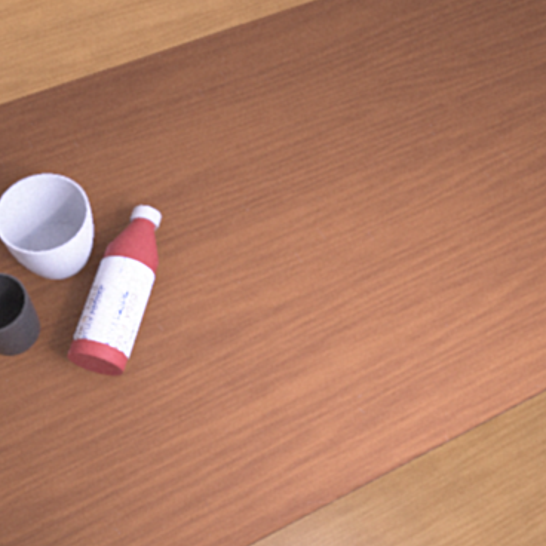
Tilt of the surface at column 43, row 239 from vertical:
89 degrees
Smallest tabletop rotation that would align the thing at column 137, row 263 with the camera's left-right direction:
78 degrees
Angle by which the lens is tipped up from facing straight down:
27 degrees
